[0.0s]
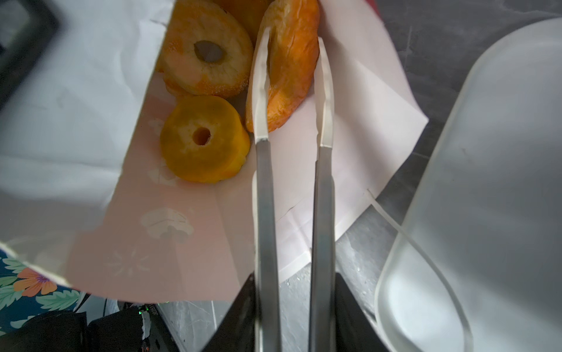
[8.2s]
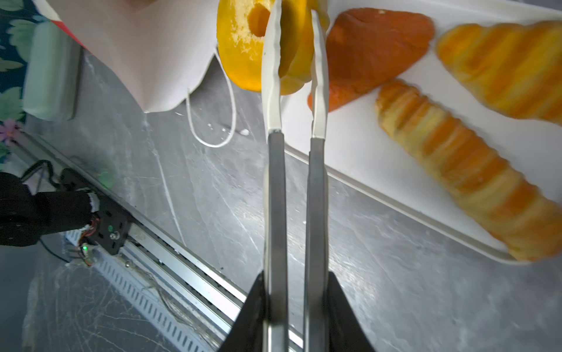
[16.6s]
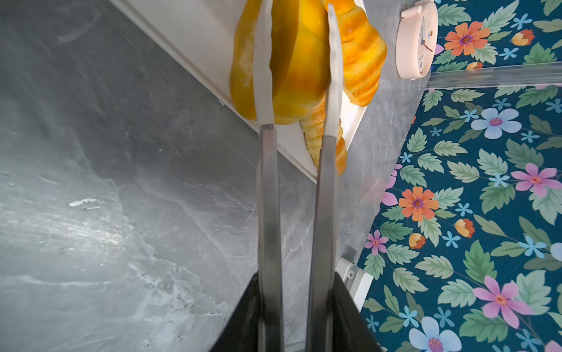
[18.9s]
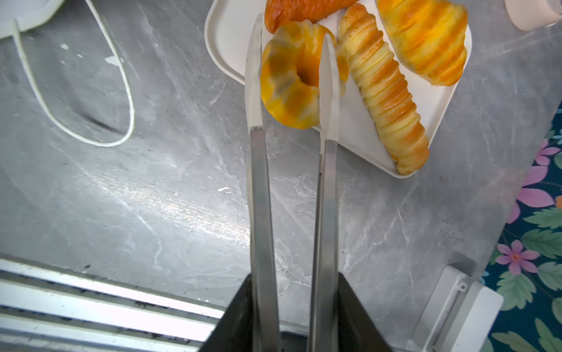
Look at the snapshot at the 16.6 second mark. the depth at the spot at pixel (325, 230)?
About 8.4 cm.
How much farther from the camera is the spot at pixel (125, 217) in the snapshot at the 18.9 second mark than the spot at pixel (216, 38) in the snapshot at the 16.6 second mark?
4.3 cm.
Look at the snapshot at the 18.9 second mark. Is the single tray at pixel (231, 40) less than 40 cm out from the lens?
Yes.
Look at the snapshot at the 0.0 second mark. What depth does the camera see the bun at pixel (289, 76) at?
About 15.1 cm.
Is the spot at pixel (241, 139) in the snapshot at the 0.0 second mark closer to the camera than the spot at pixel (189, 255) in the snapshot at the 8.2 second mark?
Yes.
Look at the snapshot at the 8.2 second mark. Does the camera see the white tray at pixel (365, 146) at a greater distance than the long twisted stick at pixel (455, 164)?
Yes.
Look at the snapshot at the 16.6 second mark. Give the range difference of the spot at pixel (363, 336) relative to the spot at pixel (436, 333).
About -34.3 cm.
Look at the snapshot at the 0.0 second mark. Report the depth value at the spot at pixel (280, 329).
About 7.1 cm.
